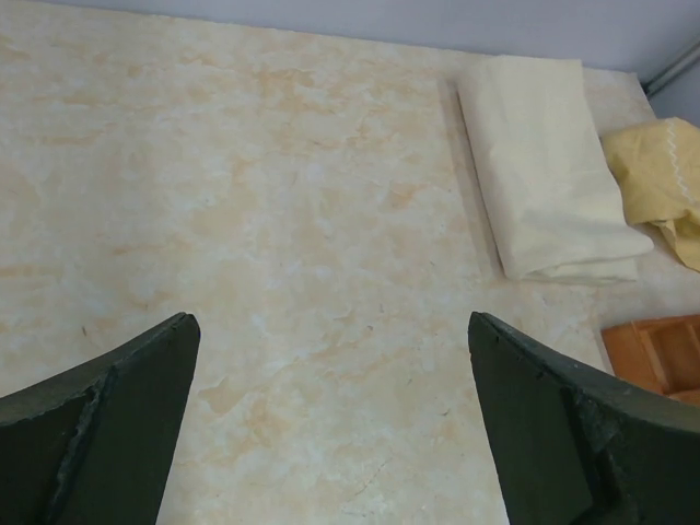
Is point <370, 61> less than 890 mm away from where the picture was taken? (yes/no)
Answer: Yes.
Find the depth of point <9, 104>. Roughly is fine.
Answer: Looks like 458 mm.
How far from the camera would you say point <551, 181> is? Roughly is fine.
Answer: The camera is 609 mm from point <551, 181>.
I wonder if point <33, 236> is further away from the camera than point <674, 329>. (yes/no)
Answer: No.
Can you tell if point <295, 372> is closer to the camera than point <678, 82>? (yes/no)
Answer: Yes.
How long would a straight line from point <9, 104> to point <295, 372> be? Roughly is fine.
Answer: roughly 394 mm
